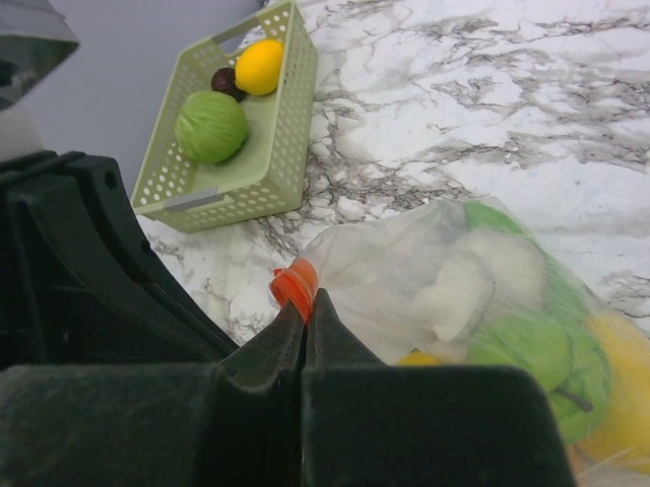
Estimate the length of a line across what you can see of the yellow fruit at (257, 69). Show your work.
Real size: about 7.2 cm
Opposite edges: (253, 93), (263, 39)
Size in the image = sqrt((263 - 253)^2 + (93 - 39)^2) = 55 px
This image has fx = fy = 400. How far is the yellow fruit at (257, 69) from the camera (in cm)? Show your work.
Depth = focal length * real size / size in the image = 400 * 7.2 / 55 = 52.4 cm
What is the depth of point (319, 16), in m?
0.621
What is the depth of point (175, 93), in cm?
58.0
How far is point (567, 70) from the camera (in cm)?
38.6
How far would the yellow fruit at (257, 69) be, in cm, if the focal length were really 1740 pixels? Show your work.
Depth = focal length * real size / size in the image = 1740 * 7.2 / 55 = 227.8 cm
